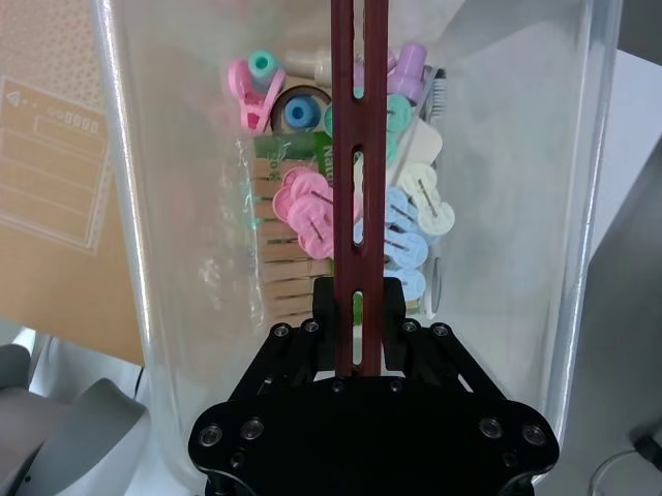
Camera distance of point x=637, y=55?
Its depth is about 15.1 inches.

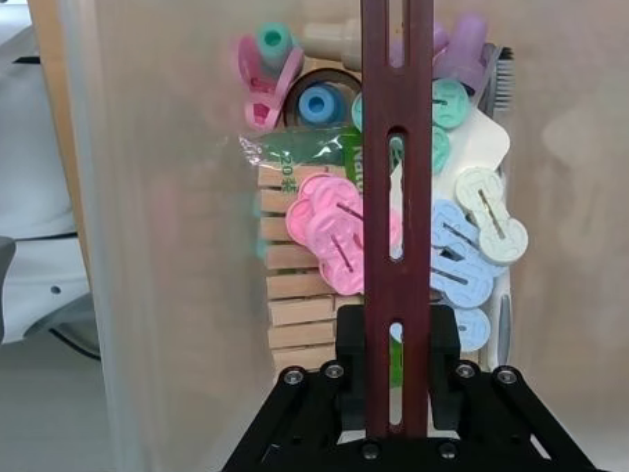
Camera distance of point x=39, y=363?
Its depth is about 38.1 inches.

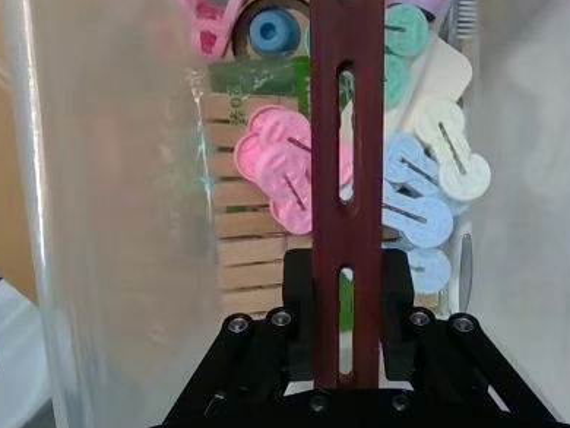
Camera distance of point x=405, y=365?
Its depth is about 6.0 inches.

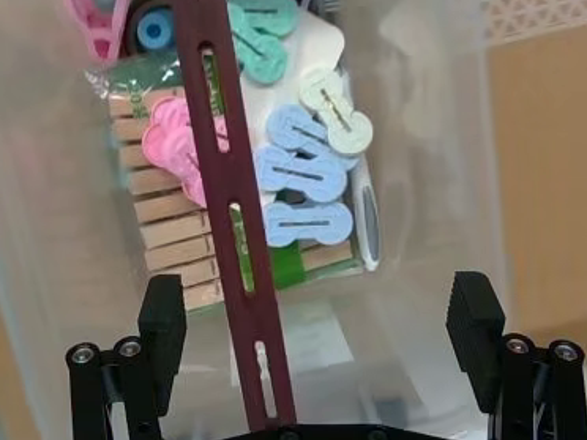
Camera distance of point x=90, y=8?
Its depth is about 13.2 inches.

